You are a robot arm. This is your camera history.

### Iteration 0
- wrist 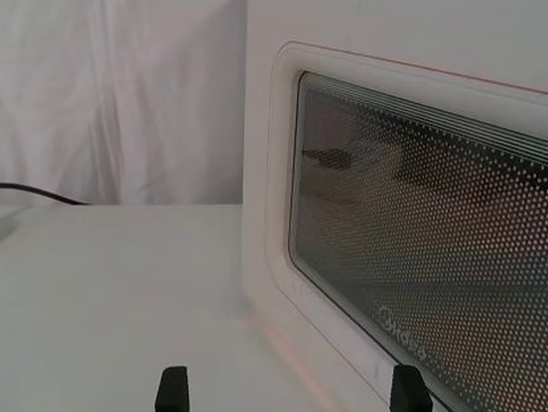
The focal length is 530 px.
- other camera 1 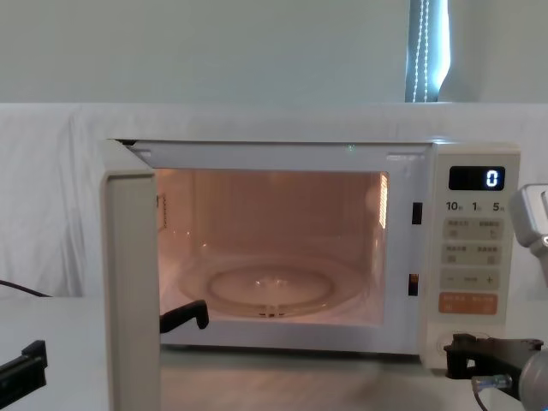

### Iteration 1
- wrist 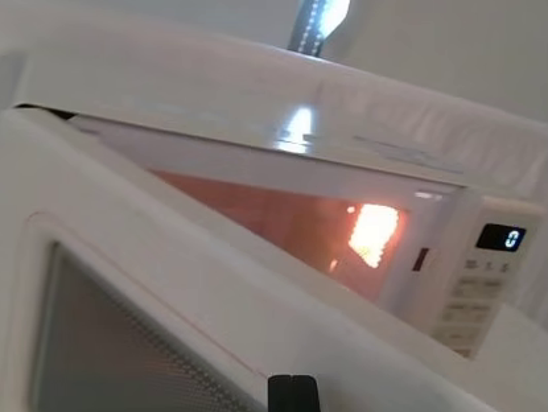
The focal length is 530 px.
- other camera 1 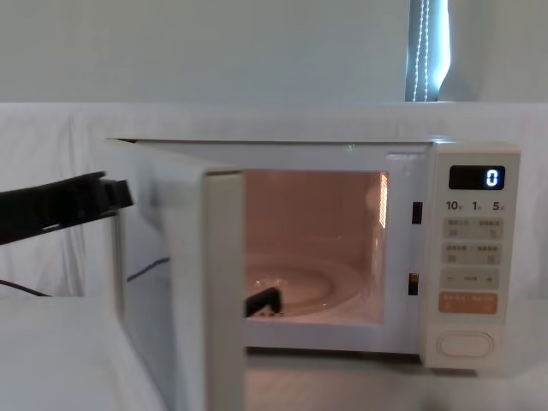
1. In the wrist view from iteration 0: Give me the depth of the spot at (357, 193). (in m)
0.278 m or so.
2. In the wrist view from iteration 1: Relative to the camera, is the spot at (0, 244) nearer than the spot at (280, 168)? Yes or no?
yes
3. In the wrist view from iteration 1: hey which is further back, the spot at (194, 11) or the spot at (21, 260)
The more distant is the spot at (194, 11).
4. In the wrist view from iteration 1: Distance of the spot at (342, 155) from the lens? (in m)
Around 0.402 m.
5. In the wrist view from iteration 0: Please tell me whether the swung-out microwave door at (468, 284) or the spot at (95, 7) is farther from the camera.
I'd go with the spot at (95, 7).
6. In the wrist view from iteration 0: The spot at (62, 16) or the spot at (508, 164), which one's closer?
The spot at (508, 164), by the look of it.
